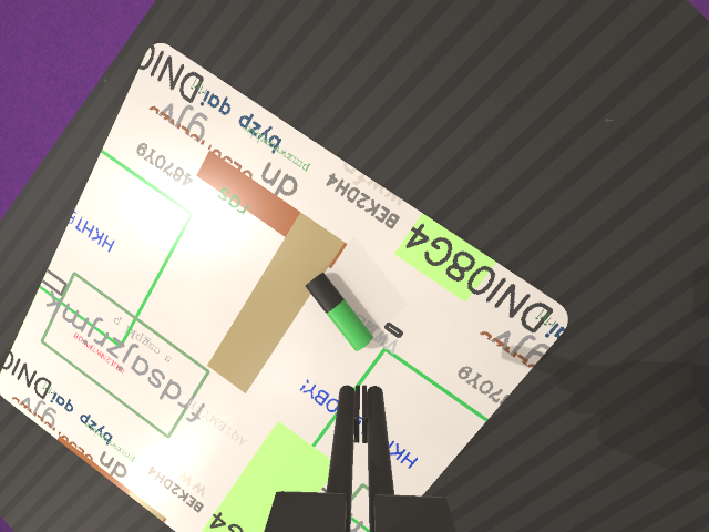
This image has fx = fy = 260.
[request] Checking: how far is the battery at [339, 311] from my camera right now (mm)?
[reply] 199
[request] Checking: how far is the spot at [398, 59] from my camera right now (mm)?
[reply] 194
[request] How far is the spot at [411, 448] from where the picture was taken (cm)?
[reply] 22.1
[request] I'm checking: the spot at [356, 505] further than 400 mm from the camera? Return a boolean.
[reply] False
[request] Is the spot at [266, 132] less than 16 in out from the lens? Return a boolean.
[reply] True
